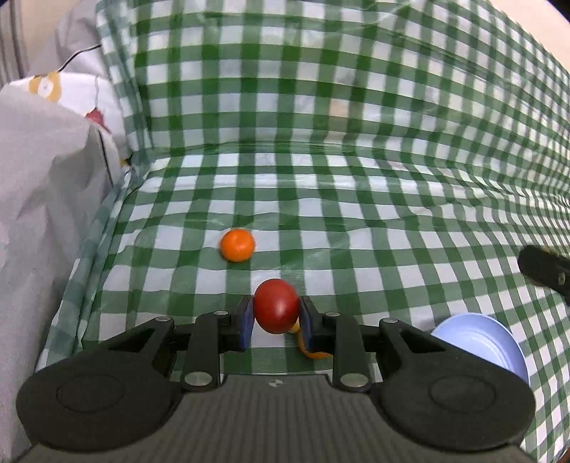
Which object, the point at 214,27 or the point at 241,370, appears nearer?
the point at 241,370

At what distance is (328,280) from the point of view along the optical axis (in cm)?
30.5

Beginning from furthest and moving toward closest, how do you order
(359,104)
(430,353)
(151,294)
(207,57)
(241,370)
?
1. (359,104)
2. (207,57)
3. (151,294)
4. (241,370)
5. (430,353)

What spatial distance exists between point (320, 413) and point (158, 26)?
1.582 feet

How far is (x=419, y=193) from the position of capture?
1.363ft

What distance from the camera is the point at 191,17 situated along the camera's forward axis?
0.29 metres

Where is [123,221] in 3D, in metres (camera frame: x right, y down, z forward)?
(-0.222, -0.022, 0.332)

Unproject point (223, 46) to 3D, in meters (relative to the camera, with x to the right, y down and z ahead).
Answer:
(-0.084, -0.292, 0.324)

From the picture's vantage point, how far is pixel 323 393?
0.06m

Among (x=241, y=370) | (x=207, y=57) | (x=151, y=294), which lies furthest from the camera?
(x=207, y=57)

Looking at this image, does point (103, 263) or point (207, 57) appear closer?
point (103, 263)

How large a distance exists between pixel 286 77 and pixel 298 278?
31.2 centimetres

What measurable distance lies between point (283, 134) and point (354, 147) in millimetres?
136

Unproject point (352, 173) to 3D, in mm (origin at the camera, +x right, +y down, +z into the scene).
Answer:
(125, -107, 427)

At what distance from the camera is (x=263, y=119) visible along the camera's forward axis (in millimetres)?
414

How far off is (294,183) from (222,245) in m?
0.16

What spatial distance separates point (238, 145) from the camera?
1.434ft

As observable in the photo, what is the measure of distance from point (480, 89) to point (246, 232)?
55.3 centimetres

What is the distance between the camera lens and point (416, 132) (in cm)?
43.9

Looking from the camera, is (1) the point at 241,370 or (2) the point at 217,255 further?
(2) the point at 217,255

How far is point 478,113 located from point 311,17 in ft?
1.29

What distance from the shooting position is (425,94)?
1.278 ft

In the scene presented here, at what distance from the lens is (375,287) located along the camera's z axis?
0.988 feet
